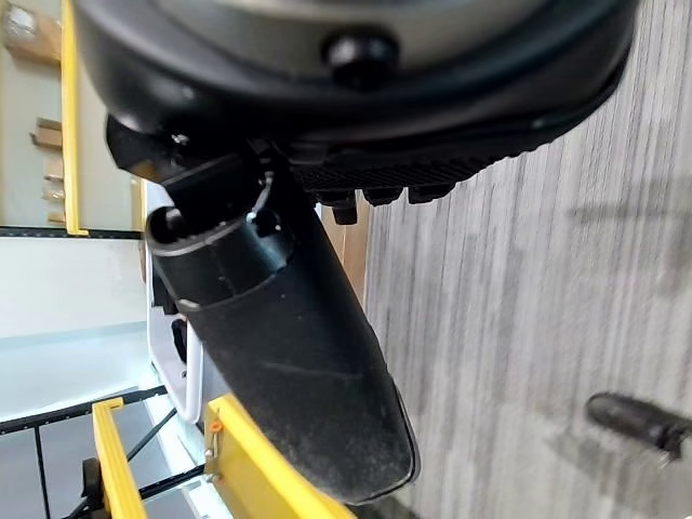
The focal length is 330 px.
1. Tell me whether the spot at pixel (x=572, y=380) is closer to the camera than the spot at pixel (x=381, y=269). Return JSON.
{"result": true}
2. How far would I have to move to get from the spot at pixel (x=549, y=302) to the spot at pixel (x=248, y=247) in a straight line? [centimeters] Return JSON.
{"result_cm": 67.8}
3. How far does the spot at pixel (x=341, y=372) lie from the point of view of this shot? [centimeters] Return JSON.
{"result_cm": 7.9}
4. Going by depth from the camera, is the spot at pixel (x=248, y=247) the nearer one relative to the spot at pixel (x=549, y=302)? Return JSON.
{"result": true}
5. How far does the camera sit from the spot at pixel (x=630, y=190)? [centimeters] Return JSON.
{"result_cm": 51.7}
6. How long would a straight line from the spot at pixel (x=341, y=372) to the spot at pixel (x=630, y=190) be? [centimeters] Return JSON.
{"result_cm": 64.6}
